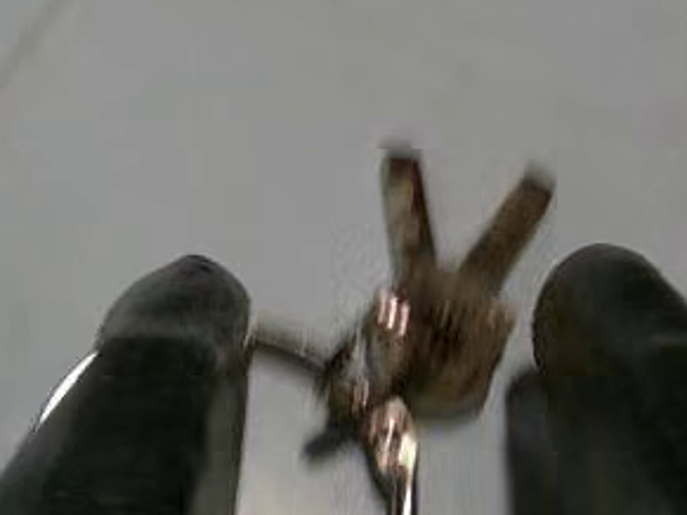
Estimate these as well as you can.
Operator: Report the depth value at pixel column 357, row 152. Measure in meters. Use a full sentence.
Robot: From the lens, pixel column 357, row 152 is about 0.132 m away.
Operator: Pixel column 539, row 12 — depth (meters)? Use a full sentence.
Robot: The distance from the camera to pixel column 539, row 12 is 0.156 m.
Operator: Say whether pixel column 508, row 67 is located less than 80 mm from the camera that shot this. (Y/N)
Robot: N
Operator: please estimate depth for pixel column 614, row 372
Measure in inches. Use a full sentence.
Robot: The distance between the lens and pixel column 614, row 372 is 3.3 in.
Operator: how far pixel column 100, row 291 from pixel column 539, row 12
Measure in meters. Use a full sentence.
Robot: A straight line from pixel column 100, row 291 to pixel column 539, row 12 would be 0.086 m long.
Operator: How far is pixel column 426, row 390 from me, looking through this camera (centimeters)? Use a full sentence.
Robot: The camera sees pixel column 426, row 390 at a depth of 10.9 cm.
